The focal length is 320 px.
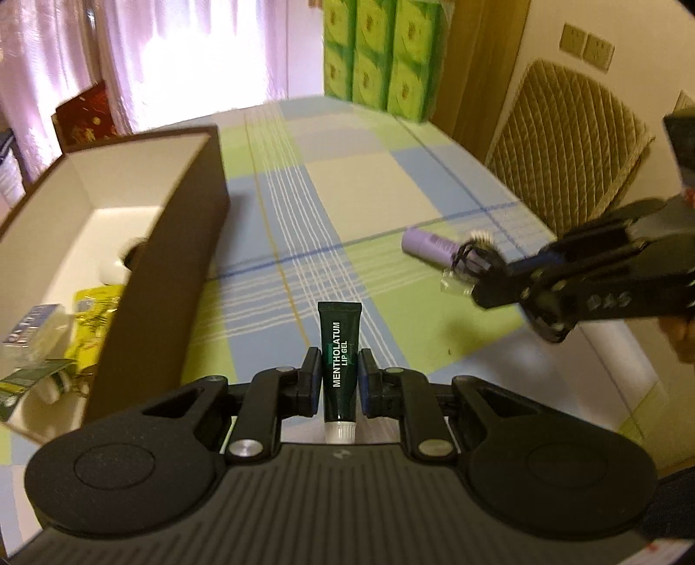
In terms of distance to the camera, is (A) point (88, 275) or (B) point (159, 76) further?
(B) point (159, 76)

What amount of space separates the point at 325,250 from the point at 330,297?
65 mm

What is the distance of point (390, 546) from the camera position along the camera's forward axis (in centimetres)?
3.5

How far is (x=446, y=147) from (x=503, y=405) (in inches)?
22.15

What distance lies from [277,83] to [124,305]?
151.6 centimetres

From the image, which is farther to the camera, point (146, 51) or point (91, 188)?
point (146, 51)

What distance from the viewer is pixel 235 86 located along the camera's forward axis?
1277mm

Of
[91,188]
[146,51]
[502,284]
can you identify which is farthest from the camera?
[146,51]

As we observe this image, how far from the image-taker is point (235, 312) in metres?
0.307

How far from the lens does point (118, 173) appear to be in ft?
1.134

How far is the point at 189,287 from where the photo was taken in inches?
11.14

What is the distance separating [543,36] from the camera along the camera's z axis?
619mm

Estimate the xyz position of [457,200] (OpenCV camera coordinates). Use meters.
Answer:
(0.171, -0.111, 0.447)

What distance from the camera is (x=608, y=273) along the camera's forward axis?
10.8cm

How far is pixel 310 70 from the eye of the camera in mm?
1117

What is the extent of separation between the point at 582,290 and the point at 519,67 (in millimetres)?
1035

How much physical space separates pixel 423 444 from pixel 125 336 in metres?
0.190

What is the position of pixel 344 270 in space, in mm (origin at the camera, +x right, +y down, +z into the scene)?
(3, -6, 350)

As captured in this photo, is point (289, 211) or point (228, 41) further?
point (228, 41)

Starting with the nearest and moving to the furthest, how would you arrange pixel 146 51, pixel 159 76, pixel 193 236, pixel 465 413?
pixel 465 413
pixel 193 236
pixel 146 51
pixel 159 76

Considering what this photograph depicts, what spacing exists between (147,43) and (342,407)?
1.566 metres

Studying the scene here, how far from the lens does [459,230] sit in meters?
0.405

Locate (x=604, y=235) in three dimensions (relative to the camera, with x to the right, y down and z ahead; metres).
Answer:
(0.161, -0.024, 0.148)
